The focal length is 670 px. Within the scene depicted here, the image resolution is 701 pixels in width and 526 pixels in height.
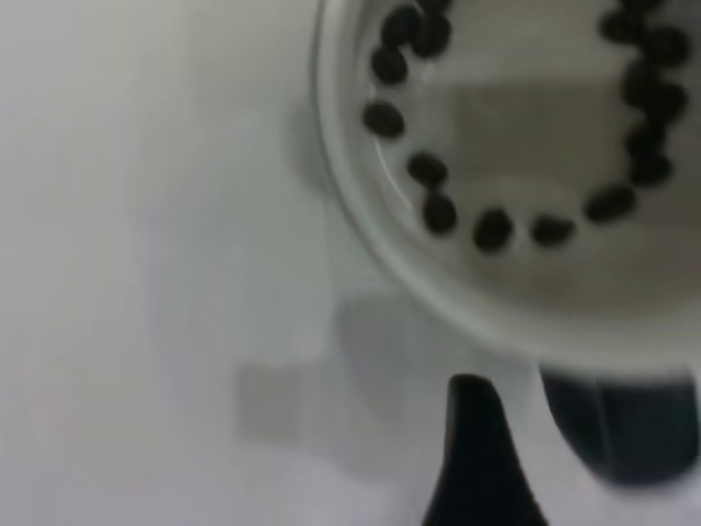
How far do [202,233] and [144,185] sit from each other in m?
0.022

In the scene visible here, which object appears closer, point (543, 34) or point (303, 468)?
point (543, 34)

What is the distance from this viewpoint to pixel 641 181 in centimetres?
18.3

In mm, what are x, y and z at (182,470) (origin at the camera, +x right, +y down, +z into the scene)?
(-54, 61, 208)

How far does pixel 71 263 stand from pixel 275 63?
0.279ft

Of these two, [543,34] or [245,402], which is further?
[245,402]

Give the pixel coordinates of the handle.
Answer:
(624, 429)

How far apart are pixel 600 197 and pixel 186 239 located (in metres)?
0.117

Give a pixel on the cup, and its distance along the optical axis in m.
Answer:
[515,119], 0.184 m

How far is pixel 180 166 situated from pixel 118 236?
0.090 ft

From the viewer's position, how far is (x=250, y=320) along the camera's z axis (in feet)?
0.647

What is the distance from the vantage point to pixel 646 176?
183 millimetres

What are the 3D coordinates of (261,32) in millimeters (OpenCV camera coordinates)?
(-27, -67, 188)

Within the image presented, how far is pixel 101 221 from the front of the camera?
195mm

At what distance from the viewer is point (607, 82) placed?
0.593 feet

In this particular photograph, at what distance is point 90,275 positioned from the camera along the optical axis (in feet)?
0.663

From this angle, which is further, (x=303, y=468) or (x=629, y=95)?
(x=303, y=468)

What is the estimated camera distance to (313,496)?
205mm

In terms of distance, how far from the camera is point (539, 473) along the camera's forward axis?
0.193 m
